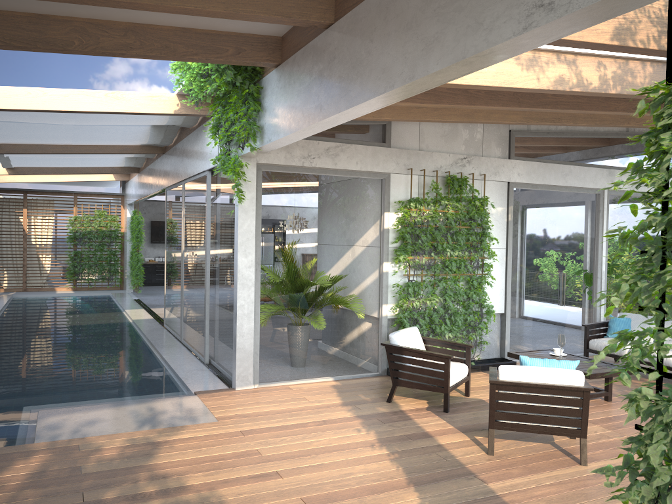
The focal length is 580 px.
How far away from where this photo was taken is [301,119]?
495cm

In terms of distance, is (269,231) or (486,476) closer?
(486,476)

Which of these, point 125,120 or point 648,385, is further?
point 125,120

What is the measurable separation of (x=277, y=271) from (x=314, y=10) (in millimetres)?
3392

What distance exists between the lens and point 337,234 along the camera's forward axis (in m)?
7.33

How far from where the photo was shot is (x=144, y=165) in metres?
14.6

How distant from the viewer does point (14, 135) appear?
9.49m

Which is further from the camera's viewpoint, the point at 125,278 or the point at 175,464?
the point at 125,278

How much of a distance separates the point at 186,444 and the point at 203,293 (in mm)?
3597

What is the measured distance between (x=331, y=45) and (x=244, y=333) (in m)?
3.61

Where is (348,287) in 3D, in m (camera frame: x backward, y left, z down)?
(-7.41, -0.15, 0.45)

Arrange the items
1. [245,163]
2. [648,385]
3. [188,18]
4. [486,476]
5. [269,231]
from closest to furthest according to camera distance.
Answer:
[648,385], [486,476], [188,18], [245,163], [269,231]

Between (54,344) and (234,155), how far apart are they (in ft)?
17.4

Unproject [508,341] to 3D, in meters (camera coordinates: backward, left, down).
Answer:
(-8.52, -2.53, 1.31)

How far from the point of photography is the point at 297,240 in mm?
7100

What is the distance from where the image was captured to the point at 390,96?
3757 mm

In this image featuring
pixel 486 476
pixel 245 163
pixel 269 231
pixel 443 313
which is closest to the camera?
pixel 486 476

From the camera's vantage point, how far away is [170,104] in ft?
25.0

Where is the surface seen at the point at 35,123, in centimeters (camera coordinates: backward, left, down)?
(-907, 468, -201)

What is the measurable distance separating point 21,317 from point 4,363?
16.3 ft

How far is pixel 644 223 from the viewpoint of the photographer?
2.10 meters

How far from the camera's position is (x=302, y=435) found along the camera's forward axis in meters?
5.26

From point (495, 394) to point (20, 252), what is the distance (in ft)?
57.2
